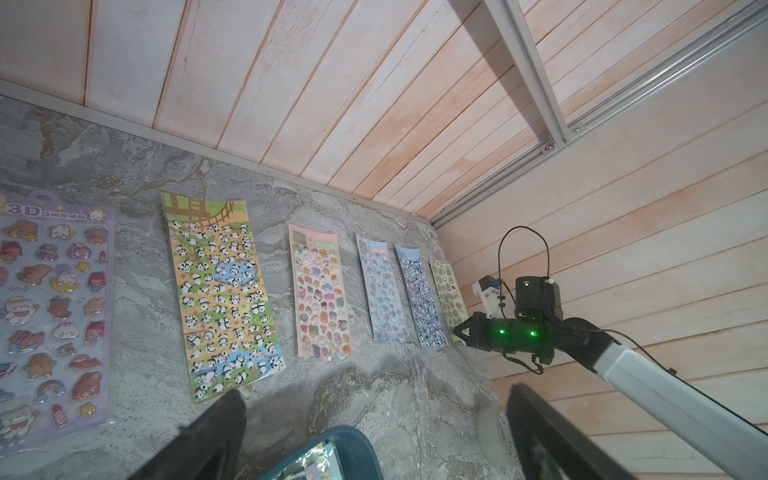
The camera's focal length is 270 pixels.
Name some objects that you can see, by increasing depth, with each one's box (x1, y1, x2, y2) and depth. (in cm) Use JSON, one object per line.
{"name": "panda sticker sheet", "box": [163, 193, 284, 403], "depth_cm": 29.7}
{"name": "blue plastic bin", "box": [258, 425, 383, 480], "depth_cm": 29.8}
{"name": "pink sticker sheet", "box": [288, 224, 352, 361], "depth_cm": 38.3}
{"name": "purple sticker sheet", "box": [357, 234, 408, 342], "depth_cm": 48.2}
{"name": "white cylindrical container", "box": [476, 404, 519, 468], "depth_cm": 50.5}
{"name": "purple sticker sheet", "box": [396, 245, 448, 349], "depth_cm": 55.8}

